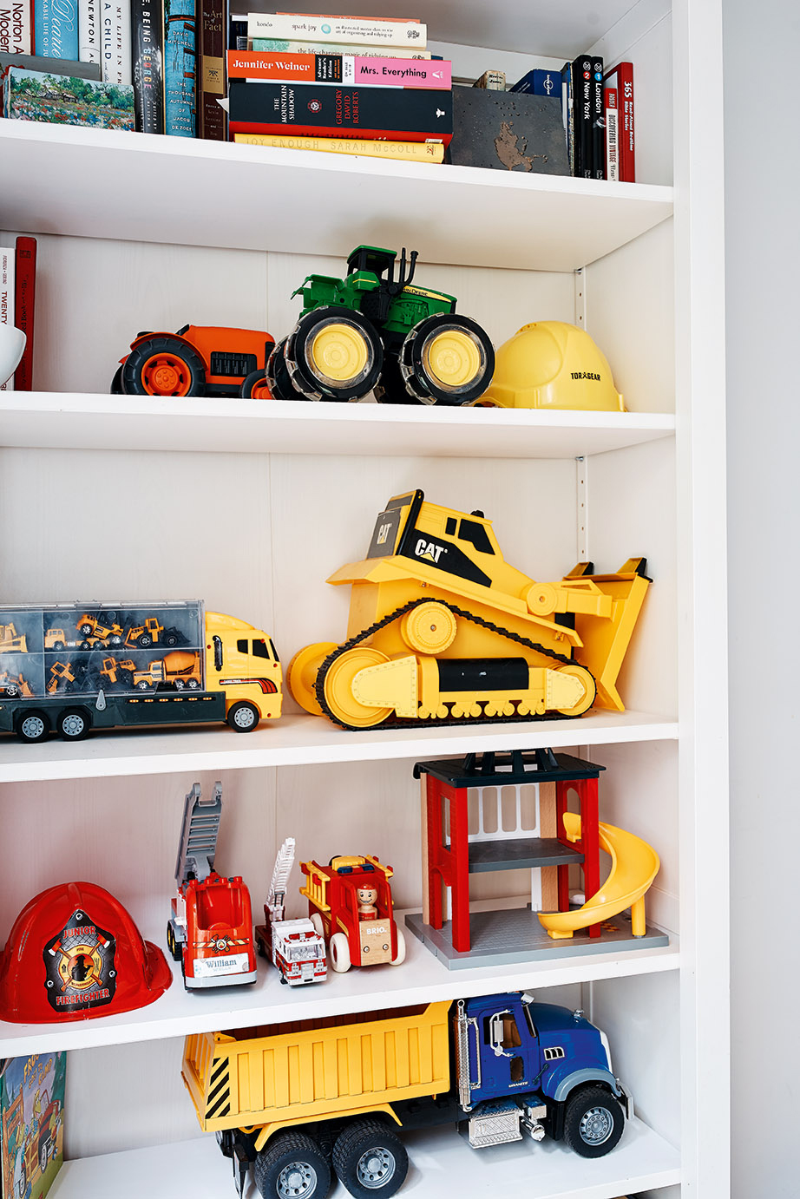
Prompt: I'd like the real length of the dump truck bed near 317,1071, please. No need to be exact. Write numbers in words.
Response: one foot

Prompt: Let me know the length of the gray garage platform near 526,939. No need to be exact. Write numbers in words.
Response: one foot

